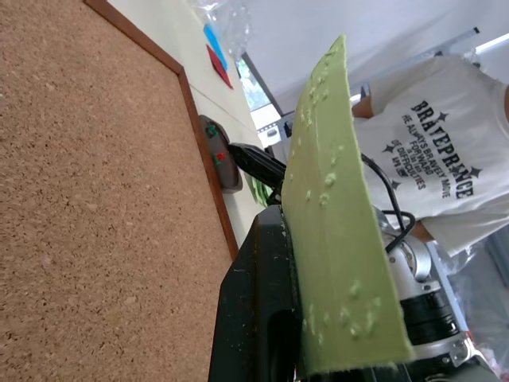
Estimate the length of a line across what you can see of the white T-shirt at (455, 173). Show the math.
Actual size ≈ 52.0 cm
Endpoints: (414, 63), (480, 239)
Size in pixels = √((480 − 414)² + (239 − 63)²) = 188 px
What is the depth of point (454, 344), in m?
0.265
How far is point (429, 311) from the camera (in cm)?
27.6
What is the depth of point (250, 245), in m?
0.075
